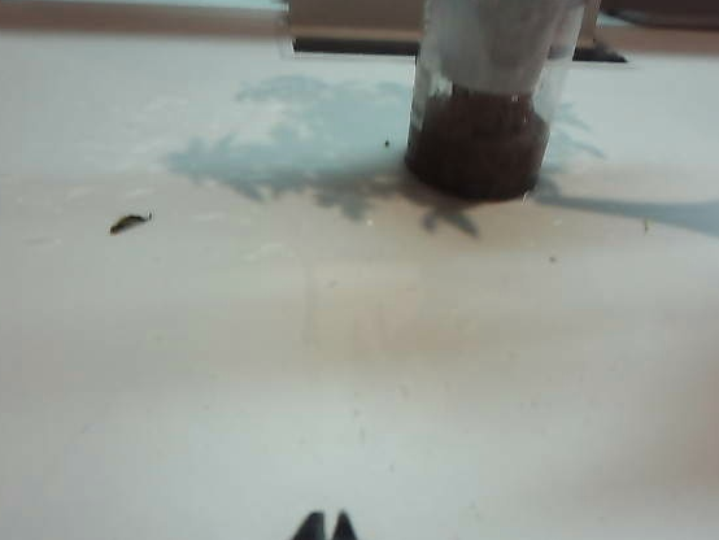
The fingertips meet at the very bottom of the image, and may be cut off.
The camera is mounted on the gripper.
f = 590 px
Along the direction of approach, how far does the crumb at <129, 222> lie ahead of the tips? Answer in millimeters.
Something like 266 mm.
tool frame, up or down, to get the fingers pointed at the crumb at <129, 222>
It's down.
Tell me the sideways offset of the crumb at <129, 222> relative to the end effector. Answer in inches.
5.8 in left, more or less.
